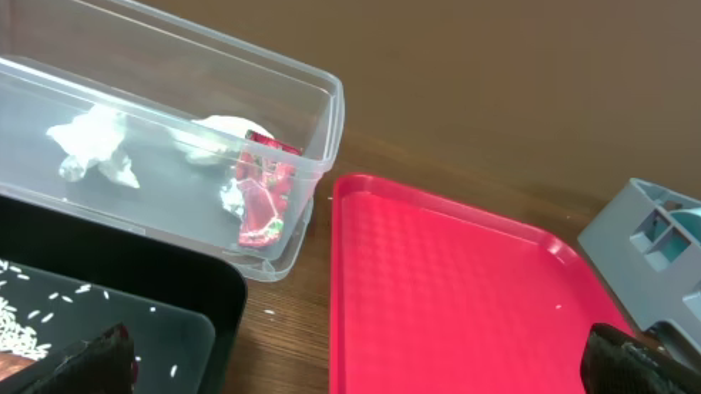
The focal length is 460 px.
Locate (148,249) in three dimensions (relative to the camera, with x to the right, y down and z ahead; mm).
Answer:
(-118, 31, 274)

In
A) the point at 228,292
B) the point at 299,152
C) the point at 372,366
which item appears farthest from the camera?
the point at 299,152

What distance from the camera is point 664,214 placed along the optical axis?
0.489m

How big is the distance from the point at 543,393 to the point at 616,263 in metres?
0.252

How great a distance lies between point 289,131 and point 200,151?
0.621 ft

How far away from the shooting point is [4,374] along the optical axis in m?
0.190

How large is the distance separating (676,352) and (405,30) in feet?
1.466

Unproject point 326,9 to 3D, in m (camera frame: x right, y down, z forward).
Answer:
(-0.028, -0.223, 0.543)

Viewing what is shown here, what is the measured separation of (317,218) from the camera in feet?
1.398

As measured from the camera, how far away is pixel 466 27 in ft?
1.803

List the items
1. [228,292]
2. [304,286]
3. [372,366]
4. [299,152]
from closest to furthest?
[228,292] < [372,366] < [304,286] < [299,152]

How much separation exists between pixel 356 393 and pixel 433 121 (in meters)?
0.409

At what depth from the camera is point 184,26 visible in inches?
16.41

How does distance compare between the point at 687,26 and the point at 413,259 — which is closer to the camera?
the point at 413,259

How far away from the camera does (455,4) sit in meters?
0.536

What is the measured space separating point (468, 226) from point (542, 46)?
249 millimetres

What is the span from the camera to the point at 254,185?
0.299 meters

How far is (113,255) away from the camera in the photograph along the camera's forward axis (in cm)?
27.6

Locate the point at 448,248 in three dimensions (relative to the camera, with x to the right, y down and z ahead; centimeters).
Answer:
(9.7, 5.1, 45.8)

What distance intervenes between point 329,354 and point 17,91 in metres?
0.241

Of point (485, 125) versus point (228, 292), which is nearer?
point (228, 292)

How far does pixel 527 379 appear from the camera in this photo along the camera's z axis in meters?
0.351

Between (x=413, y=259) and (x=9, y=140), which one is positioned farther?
(x=413, y=259)
